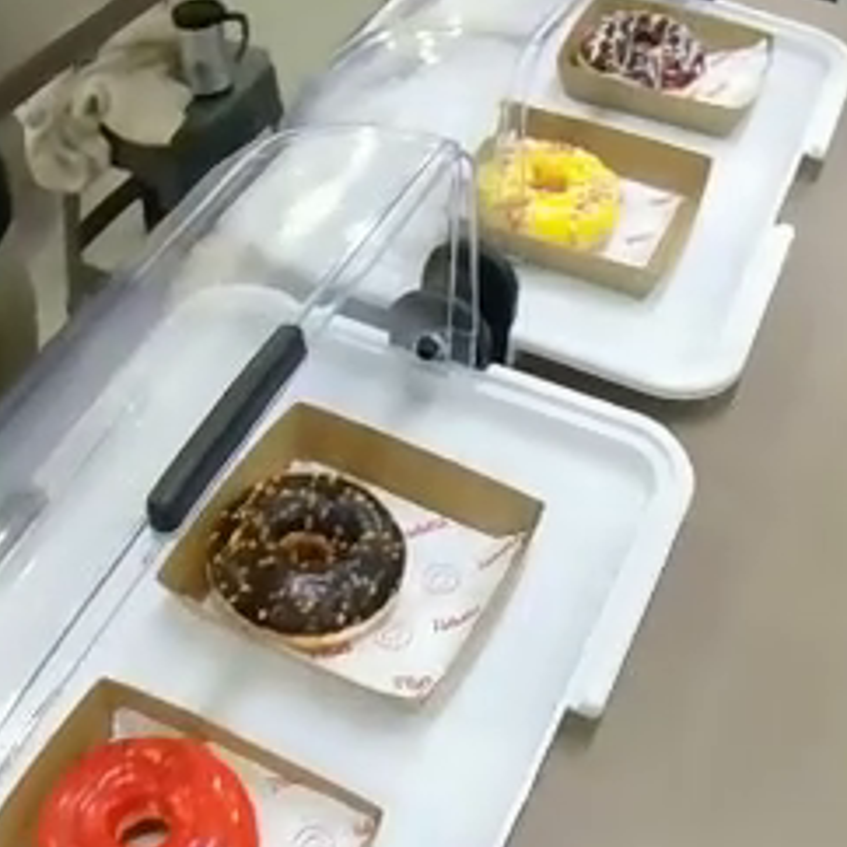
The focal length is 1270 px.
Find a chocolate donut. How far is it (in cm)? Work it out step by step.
Pixel: (309, 558)
Opposite edges: (246, 496), (372, 623)
Size in pixels = √((372 - 246)² + (623 - 496)²) = 179 px
Real size ≈ 8.7 cm
Depth = focal length · real size / size in pixels = 1270 · 8.7 / 179 = 61.7 cm
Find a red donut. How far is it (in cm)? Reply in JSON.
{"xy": [145, 838], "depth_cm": 51.7}
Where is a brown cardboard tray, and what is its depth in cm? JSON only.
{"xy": [309, 435], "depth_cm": 63.6}
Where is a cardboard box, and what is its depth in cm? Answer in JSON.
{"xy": [645, 159], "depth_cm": 80.5}
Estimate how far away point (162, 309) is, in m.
0.467
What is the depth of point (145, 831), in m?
0.518
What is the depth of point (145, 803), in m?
0.504
